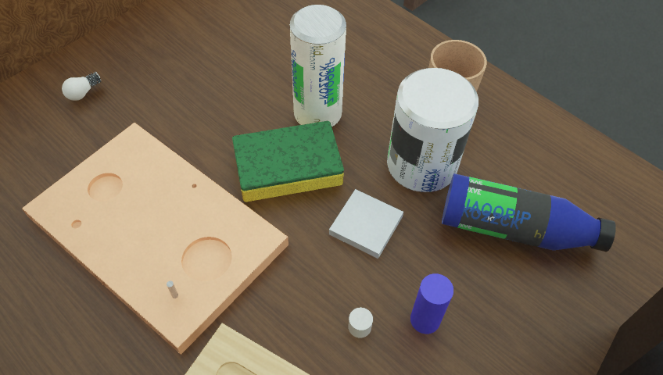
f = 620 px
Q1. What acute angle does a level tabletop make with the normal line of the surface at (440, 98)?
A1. Approximately 90 degrees.

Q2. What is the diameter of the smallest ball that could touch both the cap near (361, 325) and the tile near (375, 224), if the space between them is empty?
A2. Approximately 60 mm.

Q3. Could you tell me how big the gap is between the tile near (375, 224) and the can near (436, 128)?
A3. Approximately 31 mm.

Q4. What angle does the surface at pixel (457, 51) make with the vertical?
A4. Approximately 2 degrees.

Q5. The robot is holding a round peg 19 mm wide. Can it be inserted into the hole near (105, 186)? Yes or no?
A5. Yes.

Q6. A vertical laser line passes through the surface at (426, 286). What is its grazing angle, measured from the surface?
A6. Approximately 90 degrees.

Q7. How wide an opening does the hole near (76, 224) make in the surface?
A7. Approximately 9 mm.

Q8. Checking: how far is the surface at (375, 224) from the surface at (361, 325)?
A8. Approximately 108 mm.

